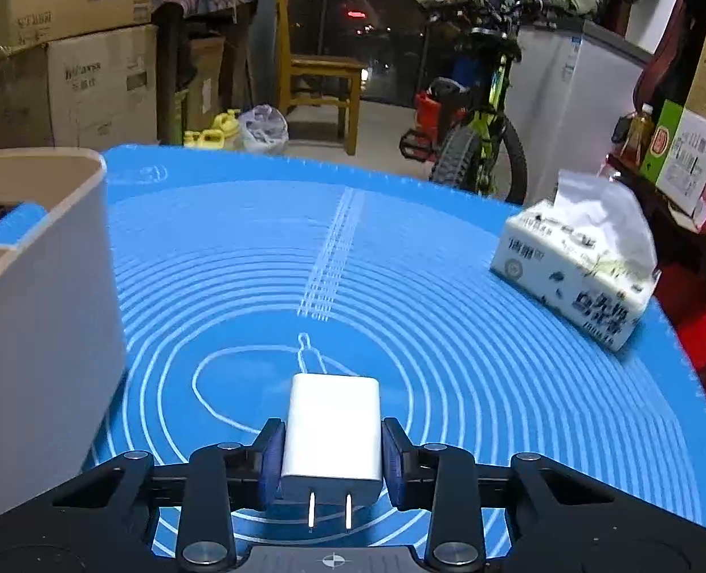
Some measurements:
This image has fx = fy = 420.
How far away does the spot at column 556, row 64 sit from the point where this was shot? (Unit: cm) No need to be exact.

117

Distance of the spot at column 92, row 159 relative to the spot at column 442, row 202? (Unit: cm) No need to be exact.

37

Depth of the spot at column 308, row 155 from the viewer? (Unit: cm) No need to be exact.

187

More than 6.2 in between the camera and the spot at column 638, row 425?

Yes.

